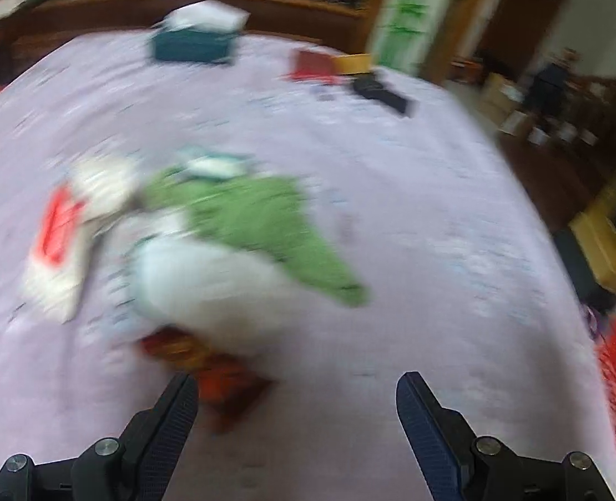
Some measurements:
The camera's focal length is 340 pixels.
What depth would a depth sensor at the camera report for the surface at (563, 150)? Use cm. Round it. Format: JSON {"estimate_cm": 238}
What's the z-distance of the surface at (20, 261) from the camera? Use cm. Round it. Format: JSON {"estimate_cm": 21}
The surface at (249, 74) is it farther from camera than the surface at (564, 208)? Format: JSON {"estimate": false}
